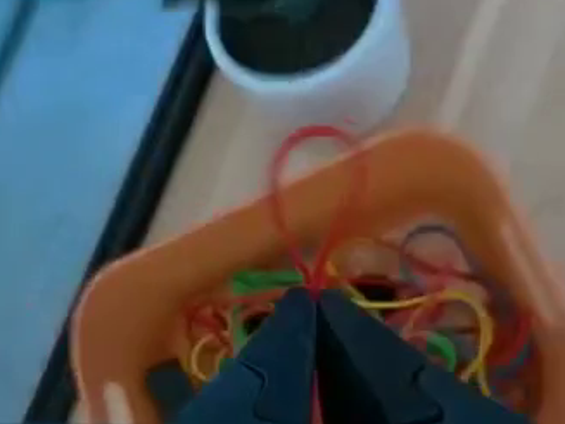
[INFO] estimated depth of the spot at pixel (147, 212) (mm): 364
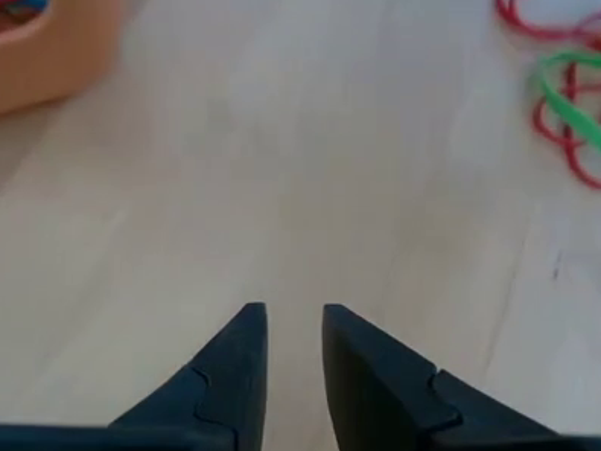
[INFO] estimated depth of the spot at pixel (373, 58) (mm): 221
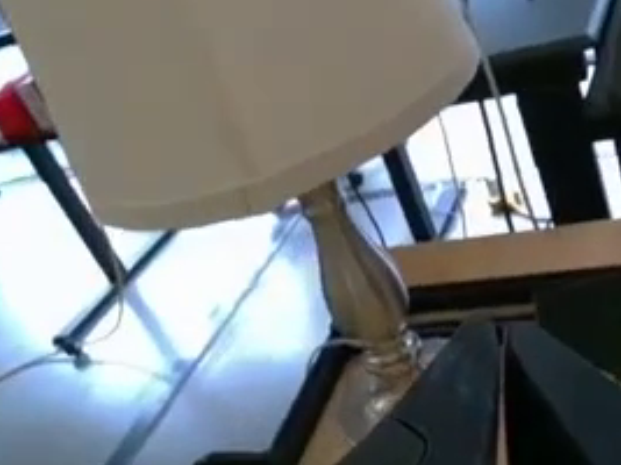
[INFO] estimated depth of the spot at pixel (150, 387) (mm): 2765
